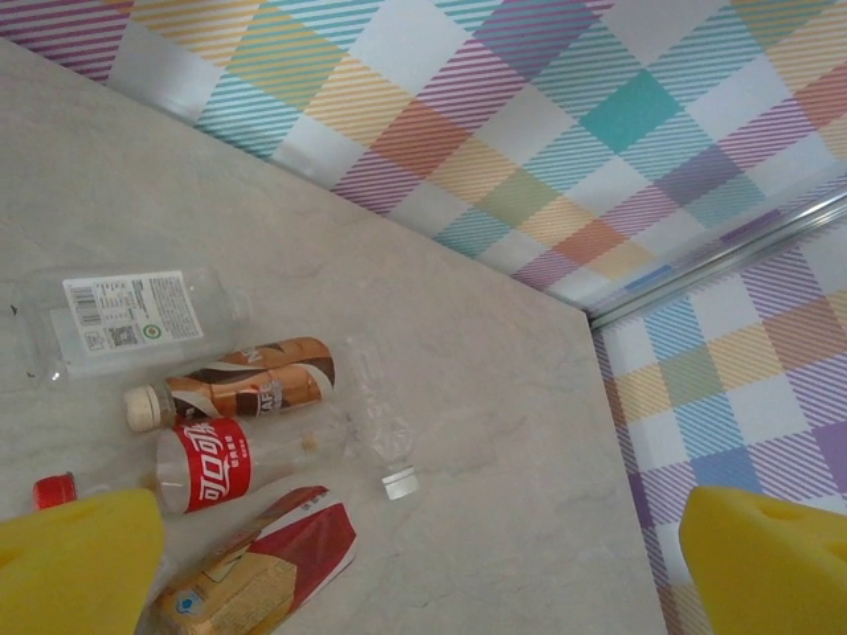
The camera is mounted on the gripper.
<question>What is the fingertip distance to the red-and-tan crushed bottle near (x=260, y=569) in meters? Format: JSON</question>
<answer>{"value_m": 0.307}</answer>
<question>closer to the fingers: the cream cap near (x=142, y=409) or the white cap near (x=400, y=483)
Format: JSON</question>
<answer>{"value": "cream cap"}</answer>
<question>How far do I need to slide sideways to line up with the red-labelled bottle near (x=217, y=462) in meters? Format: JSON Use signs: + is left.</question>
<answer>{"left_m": 0.139}</answer>
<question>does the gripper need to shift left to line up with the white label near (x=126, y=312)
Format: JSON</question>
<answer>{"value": true}</answer>
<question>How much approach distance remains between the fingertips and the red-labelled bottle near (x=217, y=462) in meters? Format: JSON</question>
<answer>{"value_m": 0.215}</answer>
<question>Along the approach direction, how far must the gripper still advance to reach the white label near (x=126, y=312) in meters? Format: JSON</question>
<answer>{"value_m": 0.274}</answer>
